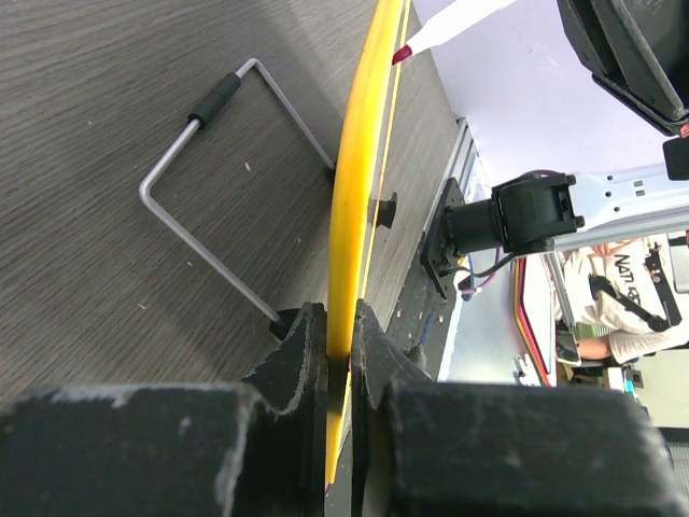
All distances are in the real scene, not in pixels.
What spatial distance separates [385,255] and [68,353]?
289 millimetres

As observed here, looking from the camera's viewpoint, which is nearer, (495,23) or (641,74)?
(641,74)

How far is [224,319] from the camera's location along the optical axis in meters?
0.23

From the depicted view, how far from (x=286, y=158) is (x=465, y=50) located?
1.700 feet

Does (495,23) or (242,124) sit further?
(495,23)

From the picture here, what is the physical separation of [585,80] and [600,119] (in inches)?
2.94

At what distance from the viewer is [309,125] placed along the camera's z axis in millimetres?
337

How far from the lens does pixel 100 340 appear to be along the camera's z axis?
0.572 feet

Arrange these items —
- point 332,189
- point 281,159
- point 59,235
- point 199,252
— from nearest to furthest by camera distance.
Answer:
1. point 59,235
2. point 199,252
3. point 281,159
4. point 332,189

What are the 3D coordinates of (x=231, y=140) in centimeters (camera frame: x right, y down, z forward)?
(-7.0, -7.4, 26.0)

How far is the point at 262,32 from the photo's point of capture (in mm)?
305

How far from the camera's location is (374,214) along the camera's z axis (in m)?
0.40

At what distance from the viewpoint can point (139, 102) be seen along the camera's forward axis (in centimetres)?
21.0

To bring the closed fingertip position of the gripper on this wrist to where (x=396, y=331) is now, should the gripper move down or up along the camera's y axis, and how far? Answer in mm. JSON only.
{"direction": "down", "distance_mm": 48}

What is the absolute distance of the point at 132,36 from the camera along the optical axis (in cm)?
21.4

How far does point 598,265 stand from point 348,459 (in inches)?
57.27

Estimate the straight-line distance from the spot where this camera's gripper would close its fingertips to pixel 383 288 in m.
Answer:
0.25

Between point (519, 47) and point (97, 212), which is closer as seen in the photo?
point (97, 212)

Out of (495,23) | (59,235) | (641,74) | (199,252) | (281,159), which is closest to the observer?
(641,74)

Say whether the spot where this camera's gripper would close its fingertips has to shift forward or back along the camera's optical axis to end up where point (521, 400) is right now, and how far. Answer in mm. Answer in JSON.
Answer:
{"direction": "back", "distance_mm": 116}

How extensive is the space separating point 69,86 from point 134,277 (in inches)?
3.43

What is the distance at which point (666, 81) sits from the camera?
140mm

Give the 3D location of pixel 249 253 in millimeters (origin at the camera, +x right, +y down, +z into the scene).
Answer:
(-58, -4, 255)

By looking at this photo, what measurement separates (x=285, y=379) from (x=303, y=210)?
0.24 metres

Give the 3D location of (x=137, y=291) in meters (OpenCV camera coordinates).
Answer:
(-0.095, 0.014, 0.192)

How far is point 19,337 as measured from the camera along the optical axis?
151 millimetres

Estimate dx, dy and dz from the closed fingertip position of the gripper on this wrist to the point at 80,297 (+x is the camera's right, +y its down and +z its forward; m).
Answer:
(-0.105, -0.003, 0.022)
